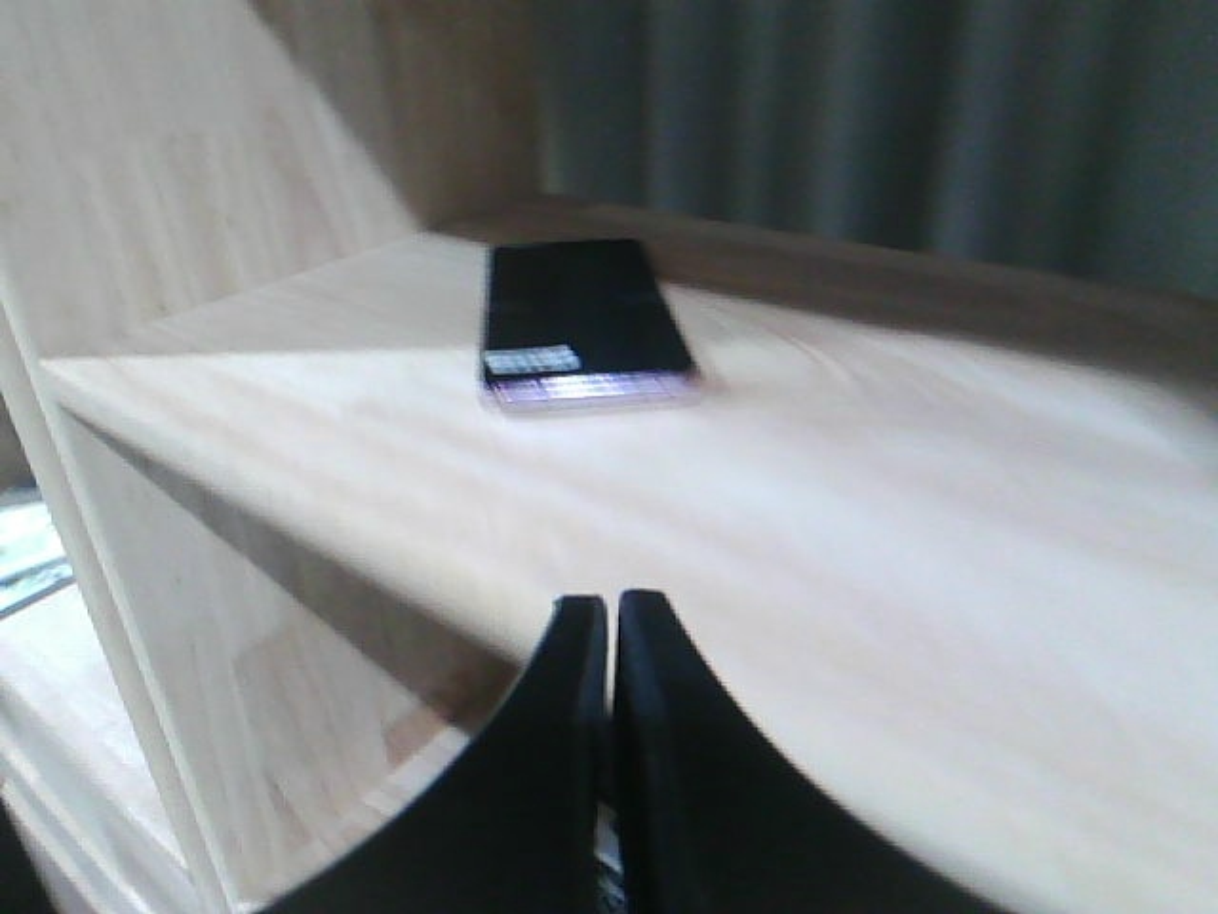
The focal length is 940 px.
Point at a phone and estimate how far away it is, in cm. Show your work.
Location: (606, 305)
Endpoints: (486, 329), (673, 317)
Apparent size = sqrt((673 - 486)^2 + (329 - 317)^2) = 187 px
True size ≈ 7.2 cm
Distance = focal length * true size / apparent size = 940 * 7.2 / 187 = 36.2 cm
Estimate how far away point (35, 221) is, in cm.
35.3
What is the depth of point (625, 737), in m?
0.089
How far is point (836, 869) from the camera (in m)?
0.062
